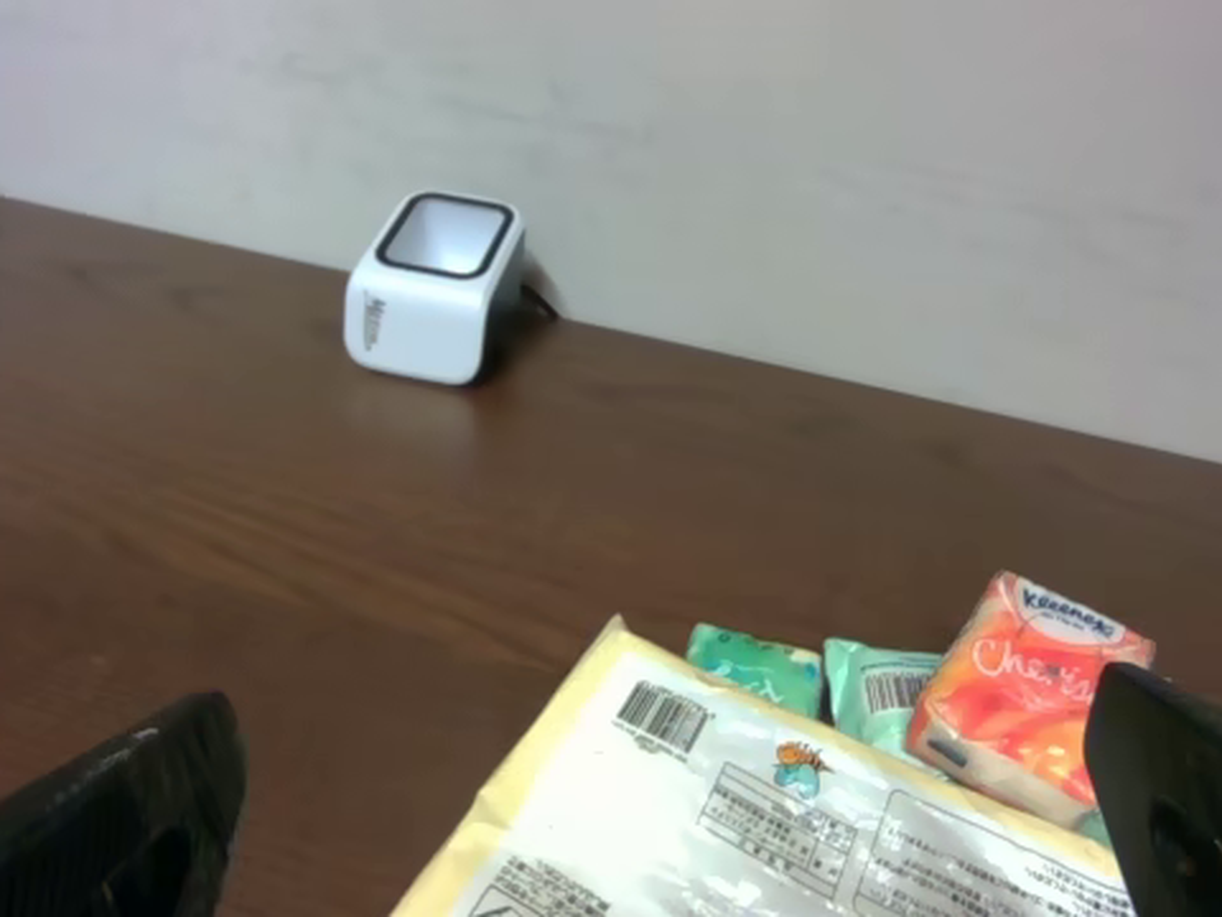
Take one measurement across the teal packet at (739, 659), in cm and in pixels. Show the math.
True size ≈ 4.9 cm
Edge pixels: (691, 644), (822, 687)
Size in pixels = √((822 − 691)² + (687 − 644)²) = 138 px
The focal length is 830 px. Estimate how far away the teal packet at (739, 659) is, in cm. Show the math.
Distance = focal length × true size ÷ size in pixels = 830 × 4.9 ÷ 138 = 29.5 cm
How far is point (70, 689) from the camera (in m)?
0.288
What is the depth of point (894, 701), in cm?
27.4
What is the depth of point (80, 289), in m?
0.563
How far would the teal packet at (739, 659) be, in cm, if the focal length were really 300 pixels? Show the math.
Distance = focal length × true size ÷ size in pixels = 300 × 4.9 ÷ 138 = 10.7 cm
